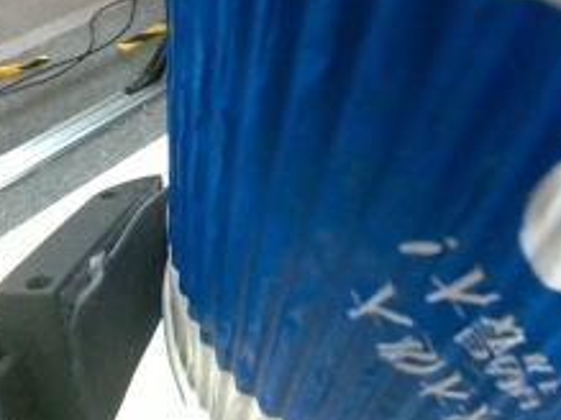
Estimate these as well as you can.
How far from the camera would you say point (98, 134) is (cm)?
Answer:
152 centimetres
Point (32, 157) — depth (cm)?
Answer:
144 centimetres
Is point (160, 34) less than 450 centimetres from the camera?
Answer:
yes
